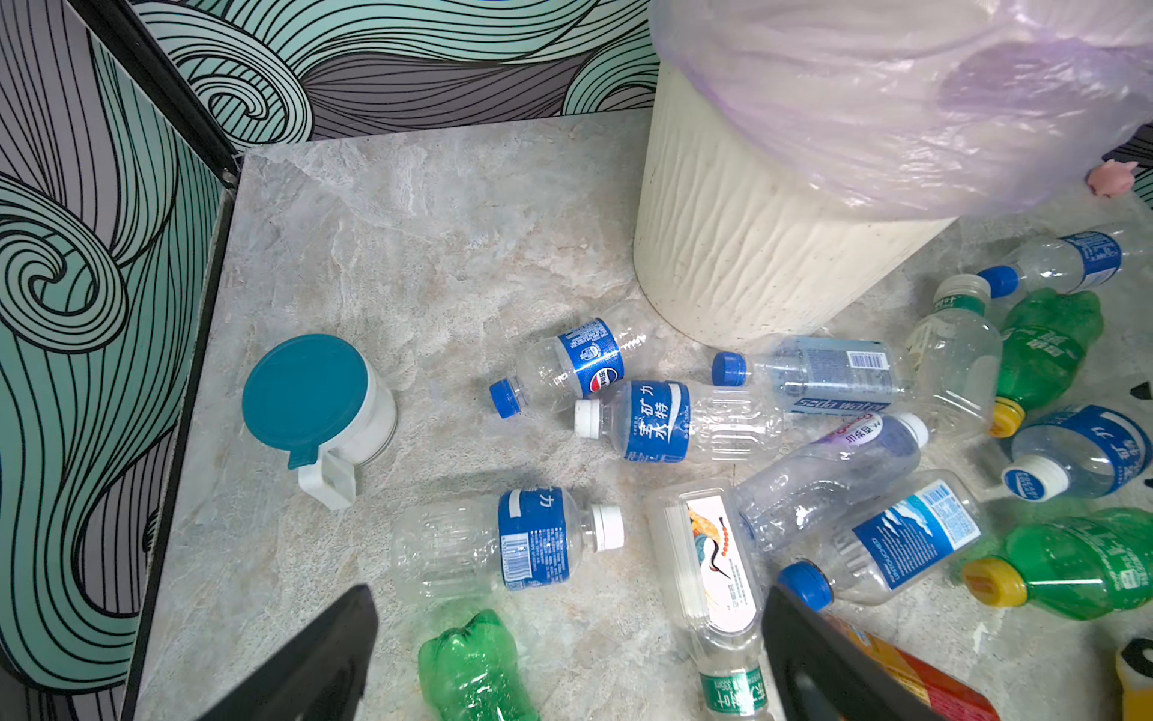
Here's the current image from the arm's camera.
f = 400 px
If you stretched a string from the blue-labelled bottle at (566, 366) straight to the green bottle at (1047, 328), how long would it be (centimetres)? Just the number. -> 44.1
How wide must the gripper open to fit around the blue-labelled bottle at (566, 366) (centimetres)? Just the number. -> 5.4
length the blue-labelled bottle at (566, 366) please
[centimetres] Just the number. -> 15.2
What's the minimum gripper opening that fits around the blue label at (530, 512) (centimetres)? Just the number. -> 4.5
